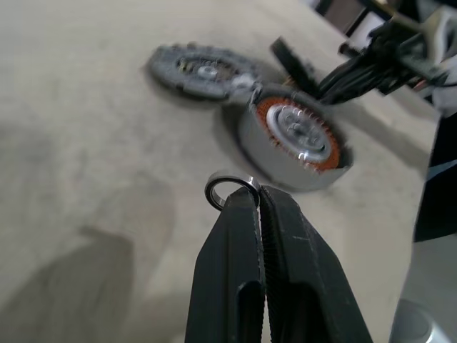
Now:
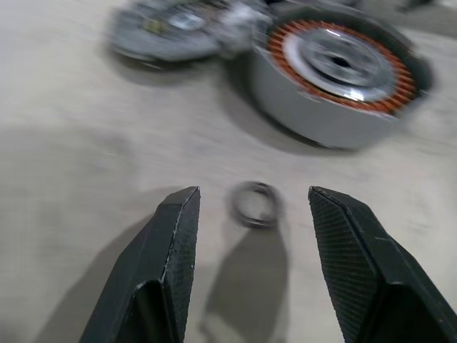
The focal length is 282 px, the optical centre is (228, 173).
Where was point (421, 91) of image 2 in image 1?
[343, 166]
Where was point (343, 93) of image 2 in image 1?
[295, 150]
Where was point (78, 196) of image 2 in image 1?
[108, 156]
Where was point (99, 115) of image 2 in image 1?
[132, 111]
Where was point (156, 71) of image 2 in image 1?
[177, 96]
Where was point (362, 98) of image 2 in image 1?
[305, 157]
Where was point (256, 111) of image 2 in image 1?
[236, 145]
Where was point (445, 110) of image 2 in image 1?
[358, 186]
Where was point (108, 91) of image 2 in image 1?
[141, 97]
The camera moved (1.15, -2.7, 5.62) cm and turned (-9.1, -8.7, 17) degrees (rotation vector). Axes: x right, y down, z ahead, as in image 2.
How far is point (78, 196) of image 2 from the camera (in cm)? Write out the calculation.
Match in image 1: (108, 156)
Lens distortion: small
Without the rotation = (108, 156) rotated by (9.1, 8.7, -17) degrees = (148, 142)
Shift in x = 148 - 78 = 70 px
Pixels from centre = 148 - 228 = -80 px
Depth = (focal length * move right - pixels from centre * move ahead) / shift = (282 * 1.15 - (-80) * 5.62) / 70 = (324.3 - (-449.6)) / 70 = 773.9 / 70 = 11.1 cm
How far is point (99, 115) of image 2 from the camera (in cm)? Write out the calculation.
Match in image 1: (132, 111)
Lens distortion: small
Without the rotation = (132, 111) rotated by (9.1, 8.7, -17) degrees = (154, 92)
Shift in x = 154 - 99 = 55 px
Pixels from centre = 154 - 228 = -74 px
Depth = (focal length * move right - pixels from centre * move ahead) / shift = (282 * 1.15 - (-74) * 5.62) / 55 = (324.3 - (-415.88)) / 55 = 740.18 / 55 = 13.5 cm
